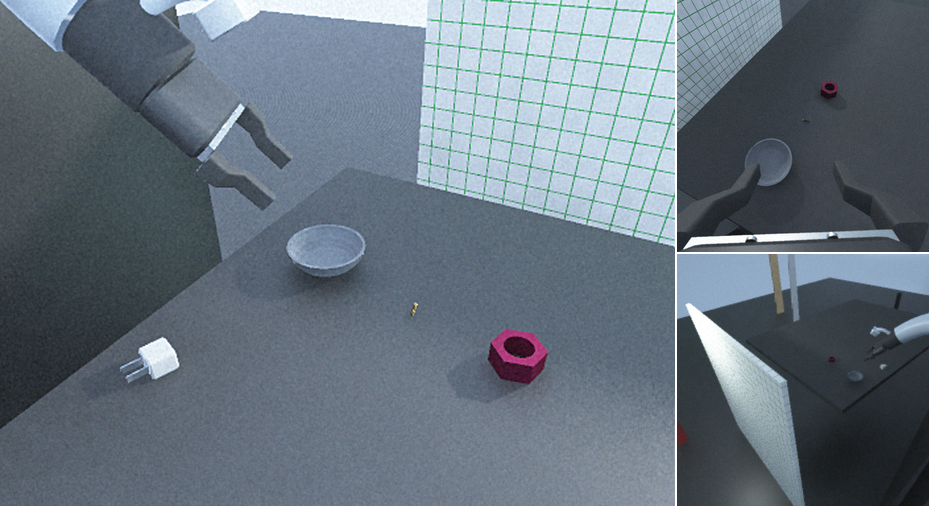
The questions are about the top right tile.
Using depth, how far is the nut at (x=829, y=87) from the bowl at (x=770, y=160)? 0.225 m
Pick the nearer of the bowl at (x=770, y=160) and the nut at (x=829, y=87). the bowl
Tell me how far into the scene the spot at (x=685, y=89) sits, measured from the camera. 0.491 m or so.
